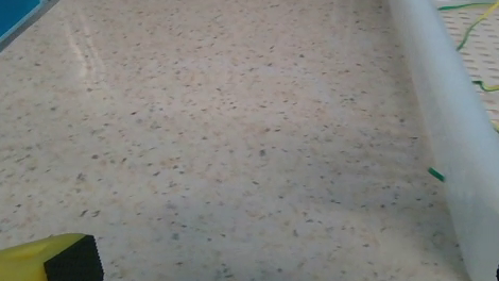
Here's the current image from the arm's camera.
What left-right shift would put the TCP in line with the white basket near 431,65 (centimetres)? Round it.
Taken left-right from the claw, the white basket near 431,65 is located 4 centimetres to the right.
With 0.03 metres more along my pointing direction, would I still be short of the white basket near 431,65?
Yep
